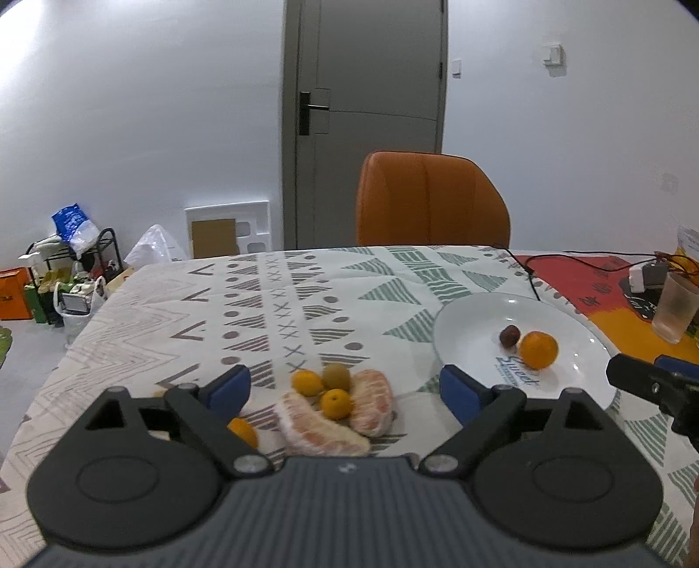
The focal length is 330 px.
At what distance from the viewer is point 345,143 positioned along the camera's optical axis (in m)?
1.581

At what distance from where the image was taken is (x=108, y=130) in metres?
1.223

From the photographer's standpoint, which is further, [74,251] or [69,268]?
[69,268]

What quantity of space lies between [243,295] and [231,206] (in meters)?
1.330

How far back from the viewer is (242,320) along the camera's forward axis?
0.365 m

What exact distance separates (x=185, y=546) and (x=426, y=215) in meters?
0.888

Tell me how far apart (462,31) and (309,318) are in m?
1.752

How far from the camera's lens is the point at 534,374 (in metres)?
0.290

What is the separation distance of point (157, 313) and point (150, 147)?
1.471 meters

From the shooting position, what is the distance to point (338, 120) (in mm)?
1516

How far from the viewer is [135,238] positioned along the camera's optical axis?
1.537 m

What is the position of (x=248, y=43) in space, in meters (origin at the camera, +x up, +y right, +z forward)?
(1.239, -0.492, 1.211)

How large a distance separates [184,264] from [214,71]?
1.348 meters

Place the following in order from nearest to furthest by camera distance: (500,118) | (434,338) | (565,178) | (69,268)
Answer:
(434,338) < (565,178) < (500,118) < (69,268)

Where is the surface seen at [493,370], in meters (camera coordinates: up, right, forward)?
(-0.080, 0.148, 0.297)

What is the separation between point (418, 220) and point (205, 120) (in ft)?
4.076

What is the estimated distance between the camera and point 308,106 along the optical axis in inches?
56.96

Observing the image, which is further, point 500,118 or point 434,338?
point 500,118

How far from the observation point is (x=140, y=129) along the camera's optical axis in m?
1.283

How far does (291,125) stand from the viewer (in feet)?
4.852

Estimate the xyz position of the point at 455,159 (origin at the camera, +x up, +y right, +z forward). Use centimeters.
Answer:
(38.6, 31.8, 85.7)

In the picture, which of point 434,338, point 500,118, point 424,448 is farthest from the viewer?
point 500,118

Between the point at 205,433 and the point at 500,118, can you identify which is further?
the point at 500,118
